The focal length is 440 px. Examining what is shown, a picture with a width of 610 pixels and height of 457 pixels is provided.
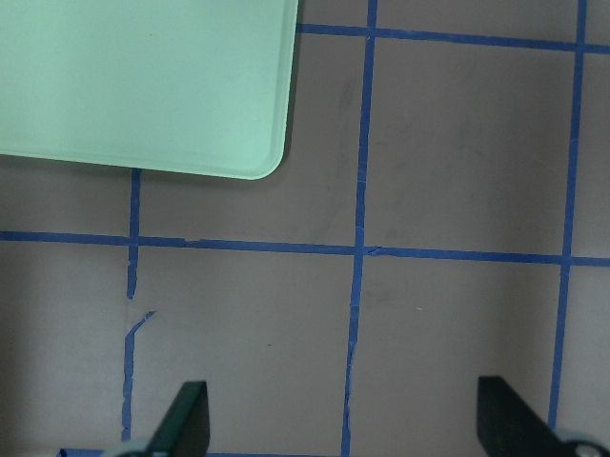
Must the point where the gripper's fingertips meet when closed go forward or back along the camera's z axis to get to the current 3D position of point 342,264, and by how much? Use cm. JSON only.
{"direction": "forward", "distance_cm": 32.5}

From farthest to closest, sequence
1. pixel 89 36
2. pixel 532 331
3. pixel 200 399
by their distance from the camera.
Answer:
pixel 532 331
pixel 89 36
pixel 200 399

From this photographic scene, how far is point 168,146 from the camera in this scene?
18.55 inches

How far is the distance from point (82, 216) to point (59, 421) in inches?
8.72

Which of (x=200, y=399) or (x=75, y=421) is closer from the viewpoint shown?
(x=200, y=399)

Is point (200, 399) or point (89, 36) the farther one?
point (89, 36)

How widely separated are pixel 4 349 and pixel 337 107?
442mm

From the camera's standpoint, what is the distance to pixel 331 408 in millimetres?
488

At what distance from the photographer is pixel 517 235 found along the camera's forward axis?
496mm

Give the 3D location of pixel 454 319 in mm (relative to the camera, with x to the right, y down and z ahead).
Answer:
(165, 100, 493)

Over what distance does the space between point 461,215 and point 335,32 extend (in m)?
0.244

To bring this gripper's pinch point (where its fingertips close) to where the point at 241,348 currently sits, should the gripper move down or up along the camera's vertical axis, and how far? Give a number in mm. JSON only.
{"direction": "down", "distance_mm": 72}

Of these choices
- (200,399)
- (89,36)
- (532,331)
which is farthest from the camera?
(532,331)

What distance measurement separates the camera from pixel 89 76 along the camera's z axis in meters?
0.464

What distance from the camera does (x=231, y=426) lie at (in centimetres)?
48.2

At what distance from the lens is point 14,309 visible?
46.8 cm

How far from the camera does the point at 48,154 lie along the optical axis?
1.522ft

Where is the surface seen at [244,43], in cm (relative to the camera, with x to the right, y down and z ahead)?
(-6.6, -20.0, 47.3)

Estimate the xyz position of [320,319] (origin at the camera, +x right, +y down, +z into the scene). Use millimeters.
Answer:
(16, 98, 485)

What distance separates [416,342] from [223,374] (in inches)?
8.49

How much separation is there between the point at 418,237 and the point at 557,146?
18.8 centimetres

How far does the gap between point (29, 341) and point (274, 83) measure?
38.1 cm

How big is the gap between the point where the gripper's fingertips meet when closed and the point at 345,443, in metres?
0.375

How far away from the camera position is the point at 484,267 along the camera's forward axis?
0.494m

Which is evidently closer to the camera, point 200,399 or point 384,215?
point 200,399

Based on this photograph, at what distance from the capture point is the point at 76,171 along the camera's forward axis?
0.469m

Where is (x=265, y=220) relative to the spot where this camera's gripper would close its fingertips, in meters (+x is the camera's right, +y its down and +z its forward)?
(-0.056, -0.068, 0.320)
